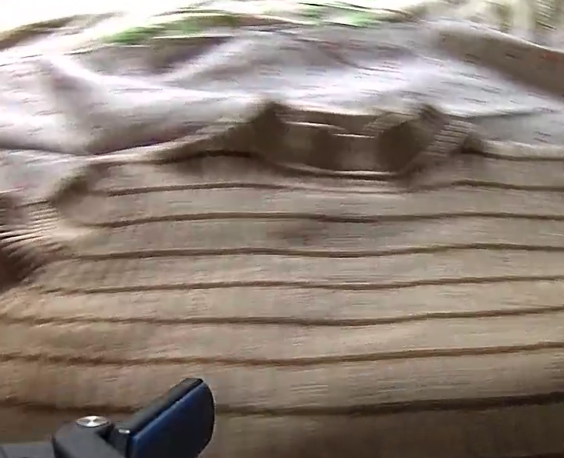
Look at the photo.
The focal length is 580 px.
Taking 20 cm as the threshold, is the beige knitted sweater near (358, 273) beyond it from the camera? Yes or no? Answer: yes
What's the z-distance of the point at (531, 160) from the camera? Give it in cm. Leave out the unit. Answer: 36.4
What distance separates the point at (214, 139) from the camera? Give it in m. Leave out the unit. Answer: 0.384
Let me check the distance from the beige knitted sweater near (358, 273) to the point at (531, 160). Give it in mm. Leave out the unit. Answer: 156
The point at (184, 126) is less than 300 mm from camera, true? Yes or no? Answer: no
